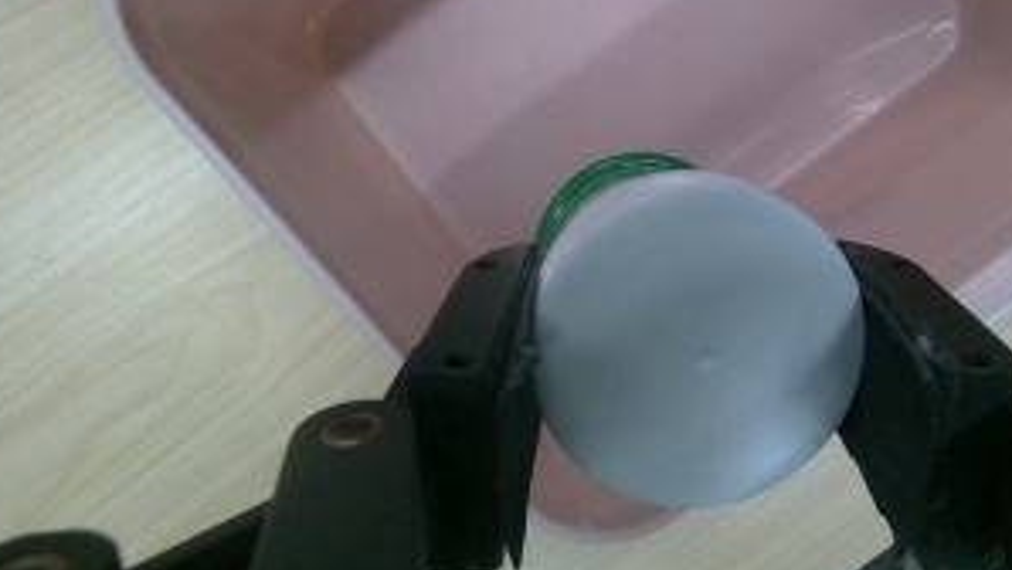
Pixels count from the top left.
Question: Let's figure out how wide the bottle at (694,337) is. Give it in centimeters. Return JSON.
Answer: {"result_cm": 4.0}

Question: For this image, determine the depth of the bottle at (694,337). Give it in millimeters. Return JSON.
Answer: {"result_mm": 89}

